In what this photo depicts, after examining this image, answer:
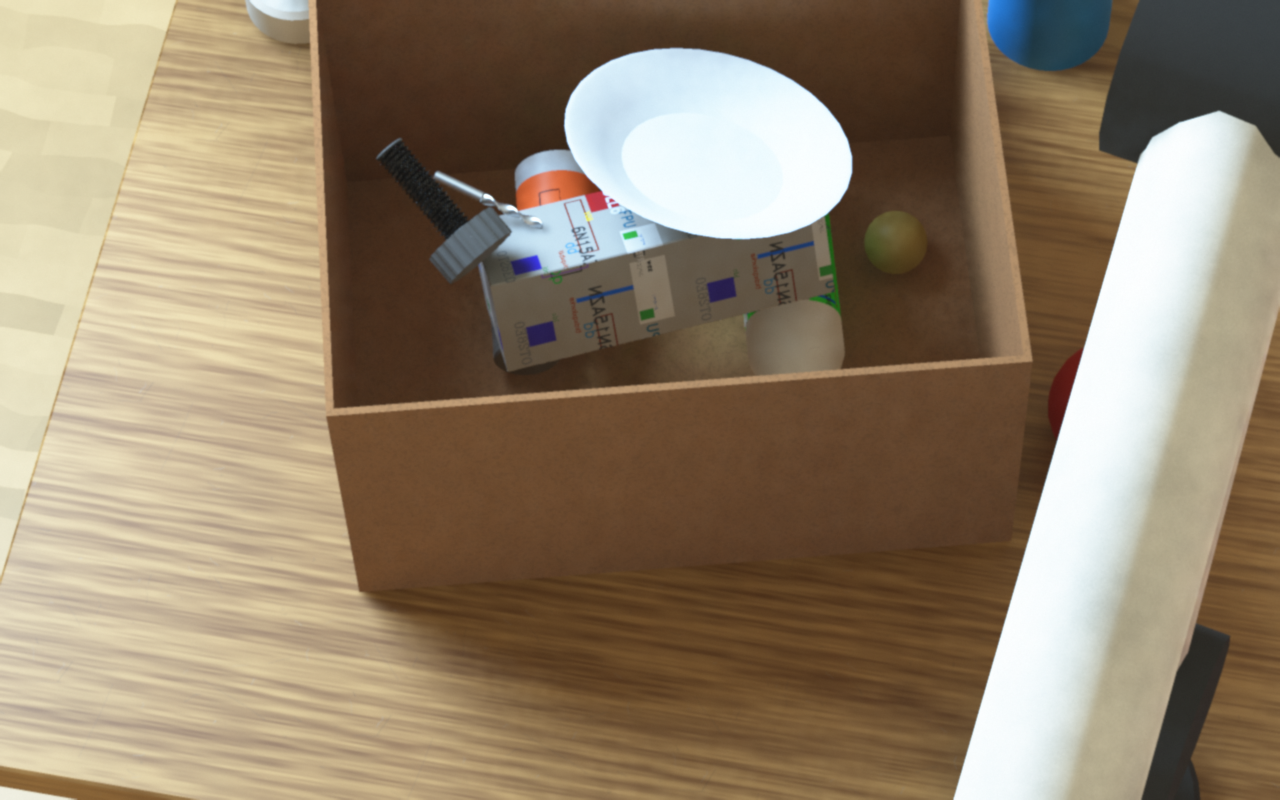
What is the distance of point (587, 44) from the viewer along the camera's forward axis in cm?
251.2

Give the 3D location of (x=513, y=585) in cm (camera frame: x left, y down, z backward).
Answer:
(7.7, 11.3, -248.4)

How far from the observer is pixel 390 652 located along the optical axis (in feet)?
8.083

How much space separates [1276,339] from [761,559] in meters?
0.359

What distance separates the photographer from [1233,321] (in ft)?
5.965

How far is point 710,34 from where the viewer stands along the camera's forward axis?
2513mm

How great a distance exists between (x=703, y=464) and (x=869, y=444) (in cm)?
9.7

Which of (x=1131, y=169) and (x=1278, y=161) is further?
(x=1131, y=169)

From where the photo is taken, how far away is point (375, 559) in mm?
2449

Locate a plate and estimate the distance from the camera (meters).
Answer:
[708, 143], 2.447 meters

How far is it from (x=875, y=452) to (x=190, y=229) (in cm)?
50.8

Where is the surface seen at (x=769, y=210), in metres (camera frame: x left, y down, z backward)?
(-0.077, -0.112, -2.408)

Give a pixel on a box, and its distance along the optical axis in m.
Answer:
(633, 278), 2.419 m

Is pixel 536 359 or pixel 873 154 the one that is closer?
pixel 536 359

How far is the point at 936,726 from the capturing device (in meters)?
2.431

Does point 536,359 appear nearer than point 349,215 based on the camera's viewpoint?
Yes

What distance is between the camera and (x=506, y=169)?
262.9 centimetres

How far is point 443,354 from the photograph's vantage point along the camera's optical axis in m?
2.562

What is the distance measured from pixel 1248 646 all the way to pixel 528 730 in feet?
1.432
